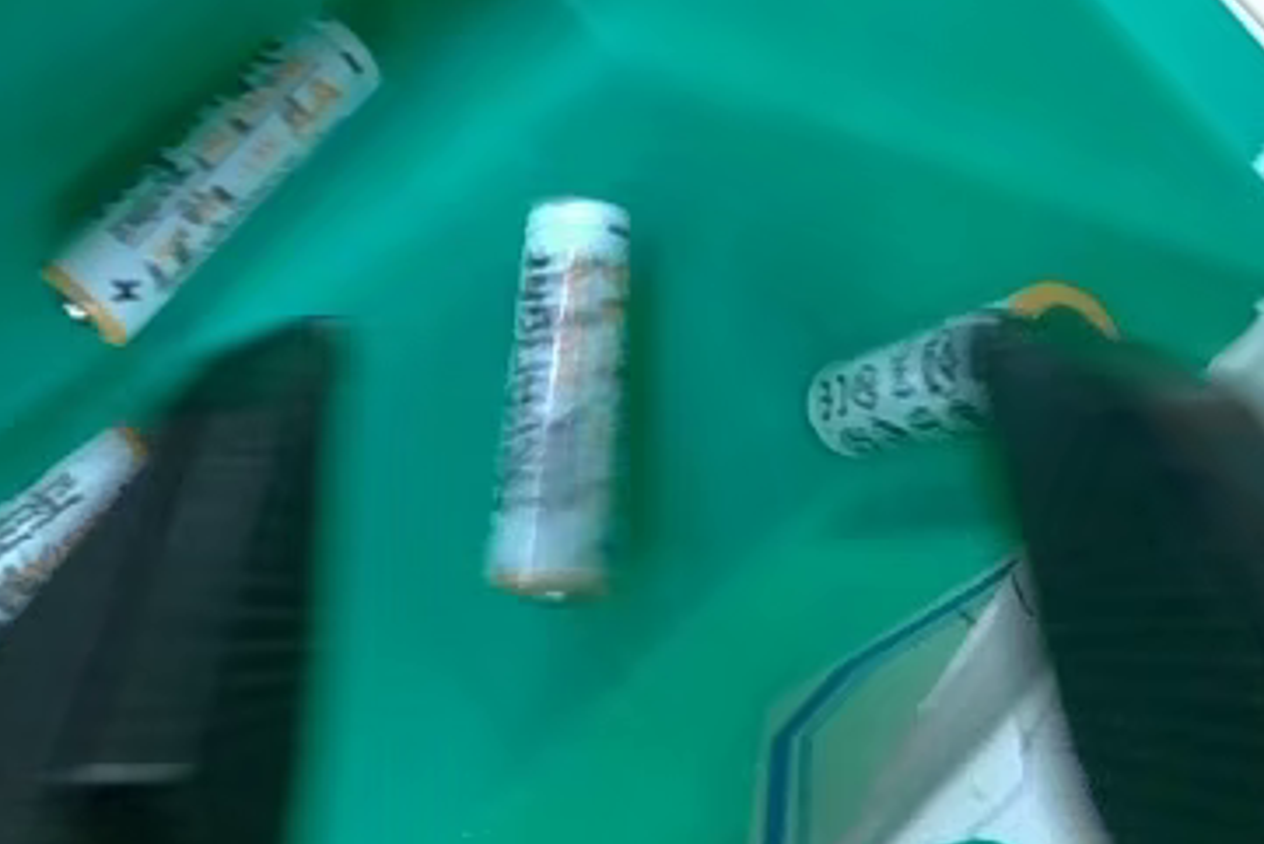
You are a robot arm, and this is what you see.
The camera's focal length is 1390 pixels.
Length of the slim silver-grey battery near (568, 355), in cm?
5.2 cm.

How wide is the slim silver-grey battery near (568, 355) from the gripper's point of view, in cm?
1.4 cm.

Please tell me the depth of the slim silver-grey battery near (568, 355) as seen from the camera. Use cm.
18.2 cm.

